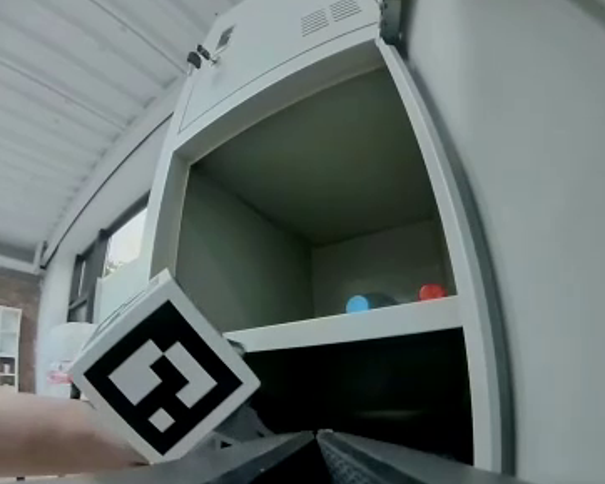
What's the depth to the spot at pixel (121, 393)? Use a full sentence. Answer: From the viewpoint of this photo, the spot at pixel (121, 393) is 0.083 m away.
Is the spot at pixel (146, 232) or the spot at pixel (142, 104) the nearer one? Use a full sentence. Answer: Comparing how far the spot at pixel (146, 232) and the spot at pixel (142, 104) are from the camera, the nearer is the spot at pixel (146, 232).
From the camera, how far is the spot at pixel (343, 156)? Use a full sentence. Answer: The camera is separated from the spot at pixel (343, 156) by 0.335 m.
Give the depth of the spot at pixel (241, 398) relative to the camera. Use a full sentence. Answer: The distance between the lens and the spot at pixel (241, 398) is 0.101 m.
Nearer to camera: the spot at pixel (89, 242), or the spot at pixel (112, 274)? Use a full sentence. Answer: Of the spot at pixel (89, 242) and the spot at pixel (112, 274), the shallower in depth is the spot at pixel (112, 274).
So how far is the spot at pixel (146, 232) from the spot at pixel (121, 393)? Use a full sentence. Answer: The segment joining the spot at pixel (146, 232) and the spot at pixel (121, 393) has a length of 0.206 m.
